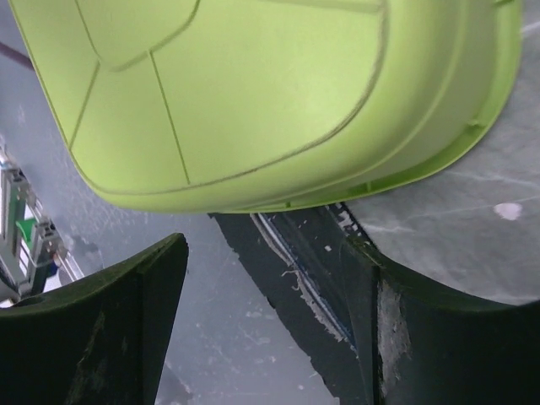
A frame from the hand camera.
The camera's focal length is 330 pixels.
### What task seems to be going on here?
Probably handling a plastic container

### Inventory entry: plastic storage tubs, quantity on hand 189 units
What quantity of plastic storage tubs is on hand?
189 units

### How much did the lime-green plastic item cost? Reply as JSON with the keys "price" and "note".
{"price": null, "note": "The photo can't show what it cost."}

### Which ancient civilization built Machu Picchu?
The Inca

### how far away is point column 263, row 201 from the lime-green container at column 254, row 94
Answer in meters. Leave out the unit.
0.049

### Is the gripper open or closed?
Open

